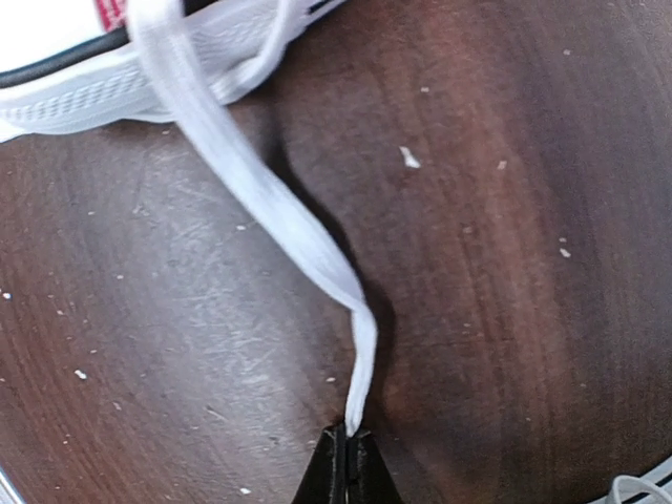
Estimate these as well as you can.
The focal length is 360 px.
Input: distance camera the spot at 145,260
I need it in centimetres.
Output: 9.2
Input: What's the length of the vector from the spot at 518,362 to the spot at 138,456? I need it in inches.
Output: 5.3
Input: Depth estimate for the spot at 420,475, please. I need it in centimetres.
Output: 9.4
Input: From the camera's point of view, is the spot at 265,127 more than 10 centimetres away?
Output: no
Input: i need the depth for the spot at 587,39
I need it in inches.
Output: 2.8
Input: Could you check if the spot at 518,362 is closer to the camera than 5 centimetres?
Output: no
